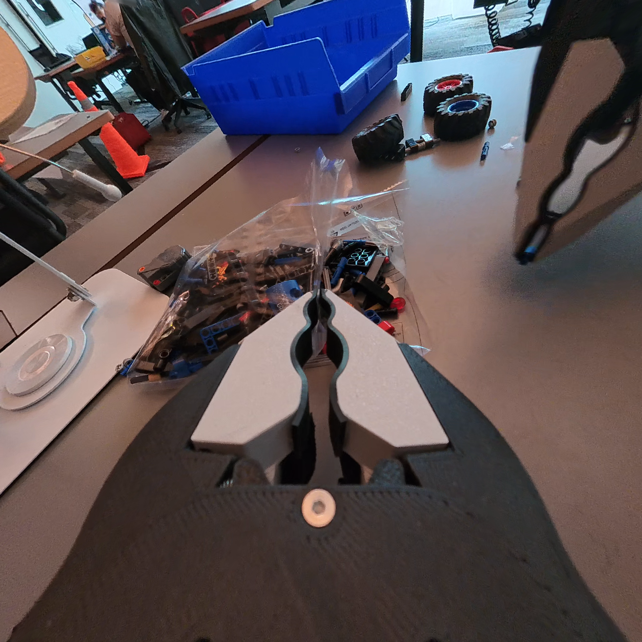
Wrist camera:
### Who is nearer to the camera, the spot at [246, 328] or the spot at [478, 43]? Format: JSON
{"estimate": "spot at [246, 328]"}

### farther from camera: the spot at [82, 523] or the spot at [127, 80]? Format: JSON
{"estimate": "spot at [127, 80]"}

### What's the camera depth reading for the spot at [63, 200], in feet? Format: JSON
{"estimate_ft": 9.3}

### What's the depth of the spot at [530, 180] in this frame, in feet? Format: JSON
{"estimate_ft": 0.5}

### I'm checking: the spot at [109, 72] further than 7.2 feet from the camera? Format: JSON
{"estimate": true}

